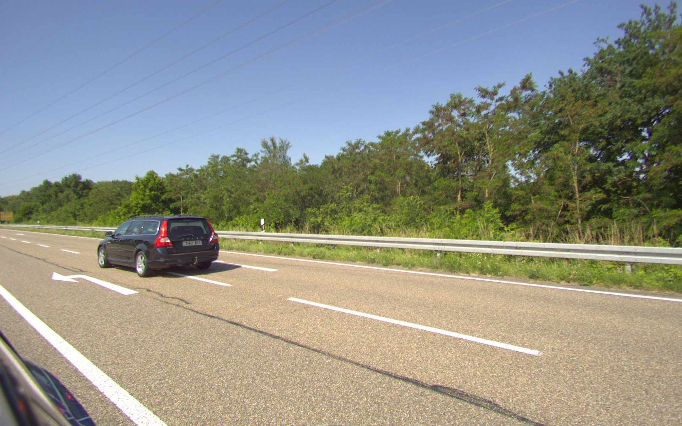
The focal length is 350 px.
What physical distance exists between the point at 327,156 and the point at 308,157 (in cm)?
632

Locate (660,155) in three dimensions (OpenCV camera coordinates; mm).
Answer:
(14392, -2409, 15683)

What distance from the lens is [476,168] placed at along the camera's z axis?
75.2 ft

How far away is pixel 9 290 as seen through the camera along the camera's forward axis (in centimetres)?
755

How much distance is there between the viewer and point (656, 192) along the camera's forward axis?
613 inches

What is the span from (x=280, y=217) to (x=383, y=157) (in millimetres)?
8102

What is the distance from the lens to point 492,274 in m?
8.06

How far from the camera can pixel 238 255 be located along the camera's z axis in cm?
840

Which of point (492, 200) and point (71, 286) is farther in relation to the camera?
point (492, 200)

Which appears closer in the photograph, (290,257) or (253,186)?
(290,257)

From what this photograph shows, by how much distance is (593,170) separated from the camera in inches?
650

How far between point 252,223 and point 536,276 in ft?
71.3

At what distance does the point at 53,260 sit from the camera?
13.2 m

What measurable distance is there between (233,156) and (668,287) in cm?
3134

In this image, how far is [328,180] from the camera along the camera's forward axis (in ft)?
85.6

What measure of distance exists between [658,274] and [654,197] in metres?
13.8

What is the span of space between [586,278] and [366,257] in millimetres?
5480

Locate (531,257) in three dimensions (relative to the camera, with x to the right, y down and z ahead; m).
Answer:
(4.52, 1.03, 8.20)

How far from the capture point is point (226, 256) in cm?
805

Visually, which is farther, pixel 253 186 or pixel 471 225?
pixel 253 186

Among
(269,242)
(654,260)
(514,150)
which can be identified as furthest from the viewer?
(514,150)

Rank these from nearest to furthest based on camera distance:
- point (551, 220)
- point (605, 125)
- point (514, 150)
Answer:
point (551, 220)
point (514, 150)
point (605, 125)

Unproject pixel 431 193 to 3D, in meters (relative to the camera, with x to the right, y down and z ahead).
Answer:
(5.79, -1.08, 21.43)
